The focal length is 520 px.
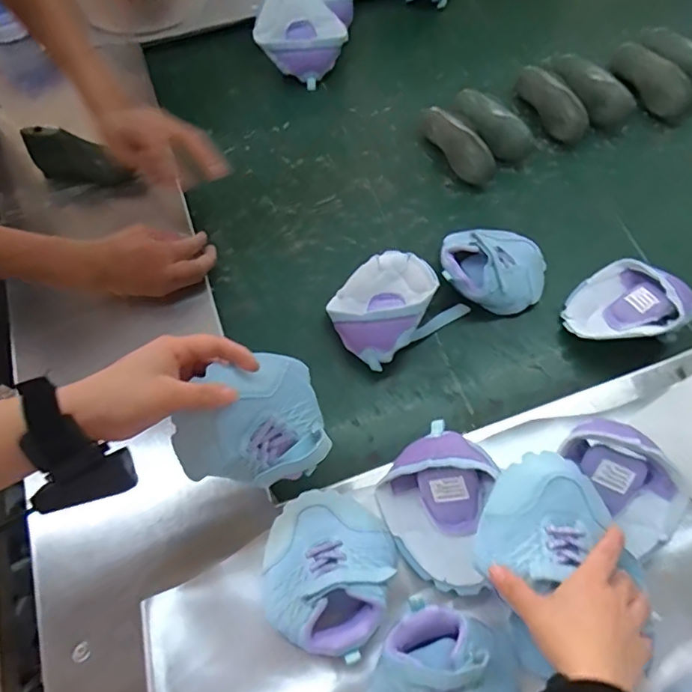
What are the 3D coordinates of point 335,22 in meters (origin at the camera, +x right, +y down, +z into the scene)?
(-0.017, -0.508, 0.819)

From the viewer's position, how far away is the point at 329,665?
19.16 inches

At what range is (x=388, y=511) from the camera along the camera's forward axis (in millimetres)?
534

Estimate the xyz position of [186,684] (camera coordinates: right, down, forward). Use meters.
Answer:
(-0.146, 0.310, 0.479)

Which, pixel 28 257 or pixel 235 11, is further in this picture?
pixel 235 11

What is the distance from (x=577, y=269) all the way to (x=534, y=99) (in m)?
0.29

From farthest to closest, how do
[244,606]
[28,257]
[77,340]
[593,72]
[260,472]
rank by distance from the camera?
[593,72]
[77,340]
[28,257]
[244,606]
[260,472]

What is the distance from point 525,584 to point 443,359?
0.29m

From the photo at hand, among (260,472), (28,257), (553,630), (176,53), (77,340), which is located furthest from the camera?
(176,53)

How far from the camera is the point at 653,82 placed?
2.571ft

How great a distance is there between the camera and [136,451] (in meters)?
0.66

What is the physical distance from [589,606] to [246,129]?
75.0 centimetres

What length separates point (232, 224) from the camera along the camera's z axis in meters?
0.73

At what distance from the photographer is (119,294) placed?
64.2cm

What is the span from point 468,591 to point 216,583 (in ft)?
0.80

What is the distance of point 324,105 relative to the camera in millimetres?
824

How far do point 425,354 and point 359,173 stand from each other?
297mm

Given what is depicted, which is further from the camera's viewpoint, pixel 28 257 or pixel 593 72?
pixel 593 72

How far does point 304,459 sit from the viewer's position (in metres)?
0.45

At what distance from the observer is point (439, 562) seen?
1.664ft

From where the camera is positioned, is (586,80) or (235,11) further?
(235,11)

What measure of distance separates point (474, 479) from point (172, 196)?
543 mm

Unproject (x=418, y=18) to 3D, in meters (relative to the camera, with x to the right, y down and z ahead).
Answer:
(0.126, -0.573, 0.913)
